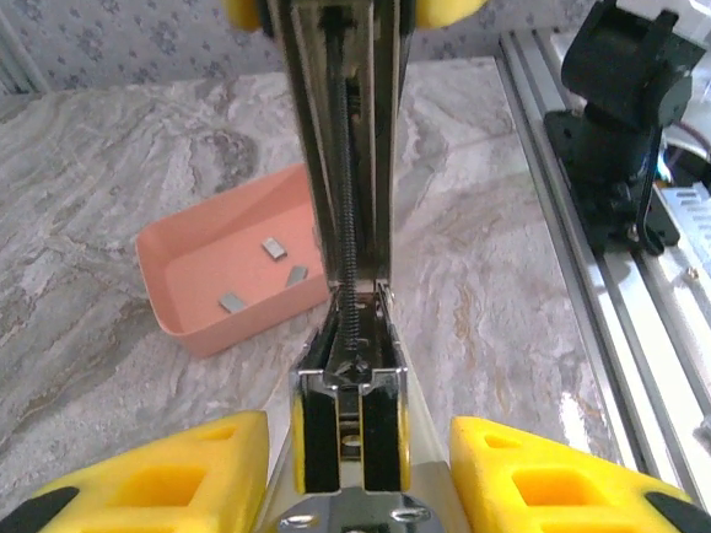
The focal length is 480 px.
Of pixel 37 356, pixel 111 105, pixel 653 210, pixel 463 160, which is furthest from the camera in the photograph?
pixel 111 105

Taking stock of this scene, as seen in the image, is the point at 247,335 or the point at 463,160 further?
the point at 463,160

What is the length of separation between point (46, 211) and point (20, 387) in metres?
0.217

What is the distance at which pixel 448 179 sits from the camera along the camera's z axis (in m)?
0.479

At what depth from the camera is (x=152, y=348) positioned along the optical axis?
0.382 metres

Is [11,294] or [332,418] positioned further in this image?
[11,294]

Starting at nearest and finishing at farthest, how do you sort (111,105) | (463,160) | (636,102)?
(636,102) < (463,160) < (111,105)

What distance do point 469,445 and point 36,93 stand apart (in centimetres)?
82.8

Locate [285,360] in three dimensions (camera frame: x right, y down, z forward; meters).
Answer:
(-0.053, 0.070, 0.363)

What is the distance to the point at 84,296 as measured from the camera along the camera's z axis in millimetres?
425

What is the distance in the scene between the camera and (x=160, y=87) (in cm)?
66.0

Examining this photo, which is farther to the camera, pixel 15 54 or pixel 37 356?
pixel 15 54

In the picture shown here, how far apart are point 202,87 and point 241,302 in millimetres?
391

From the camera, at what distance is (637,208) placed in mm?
406

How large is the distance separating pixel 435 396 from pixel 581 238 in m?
0.197

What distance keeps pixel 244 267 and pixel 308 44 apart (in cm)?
36.9

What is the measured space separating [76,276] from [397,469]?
17.97 inches

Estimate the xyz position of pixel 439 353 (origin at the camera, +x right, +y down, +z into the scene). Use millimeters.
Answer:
(61, 64, 355)

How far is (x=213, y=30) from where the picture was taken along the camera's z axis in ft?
2.248

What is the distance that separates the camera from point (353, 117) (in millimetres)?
75

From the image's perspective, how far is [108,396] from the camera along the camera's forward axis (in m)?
0.357

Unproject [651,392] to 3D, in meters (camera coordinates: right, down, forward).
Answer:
(0.197, 0.084, 0.320)

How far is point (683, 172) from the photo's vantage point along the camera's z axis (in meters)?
0.457
